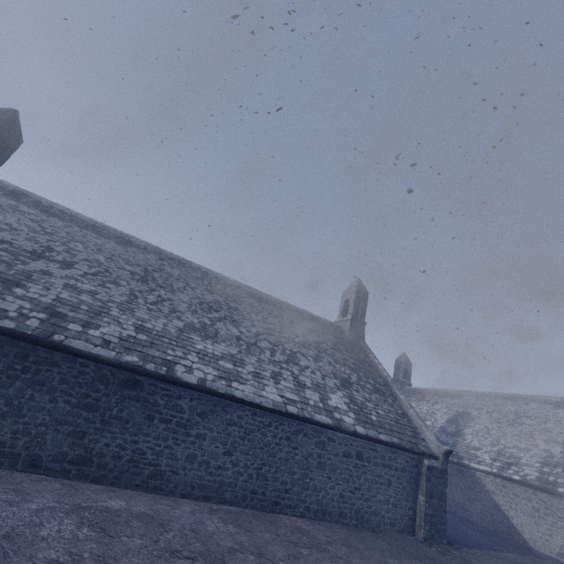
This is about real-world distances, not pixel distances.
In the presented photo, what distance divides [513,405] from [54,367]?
96.4ft

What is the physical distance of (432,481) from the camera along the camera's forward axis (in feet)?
36.7

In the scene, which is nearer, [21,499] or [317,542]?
[21,499]

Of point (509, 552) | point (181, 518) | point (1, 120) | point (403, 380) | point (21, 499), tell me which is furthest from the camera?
point (403, 380)

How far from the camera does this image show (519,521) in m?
15.4

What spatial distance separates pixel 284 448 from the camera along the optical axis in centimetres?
939

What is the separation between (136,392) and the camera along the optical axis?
26.3ft

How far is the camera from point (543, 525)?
14.5m

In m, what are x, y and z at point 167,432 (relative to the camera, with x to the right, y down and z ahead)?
(-3.28, 4.32, 8.11)

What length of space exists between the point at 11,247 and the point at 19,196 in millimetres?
5376

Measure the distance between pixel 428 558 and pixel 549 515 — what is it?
11316 mm

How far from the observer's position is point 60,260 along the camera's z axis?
10.5 metres

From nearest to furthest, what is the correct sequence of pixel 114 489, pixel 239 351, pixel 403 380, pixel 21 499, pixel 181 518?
pixel 21 499 < pixel 181 518 < pixel 114 489 < pixel 239 351 < pixel 403 380

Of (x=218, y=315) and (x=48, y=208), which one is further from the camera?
(x=48, y=208)

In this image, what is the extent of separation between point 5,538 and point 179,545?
111 inches

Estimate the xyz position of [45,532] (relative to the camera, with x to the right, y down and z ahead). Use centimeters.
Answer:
(-401, 424, 477)

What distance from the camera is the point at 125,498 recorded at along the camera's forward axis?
686 centimetres

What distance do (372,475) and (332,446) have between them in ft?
6.73

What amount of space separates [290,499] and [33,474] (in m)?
7.02

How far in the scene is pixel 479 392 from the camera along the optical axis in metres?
25.7

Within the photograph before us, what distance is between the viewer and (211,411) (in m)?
8.76

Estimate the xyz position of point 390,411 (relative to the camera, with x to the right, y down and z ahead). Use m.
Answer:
(5.07, 6.01, 13.12)
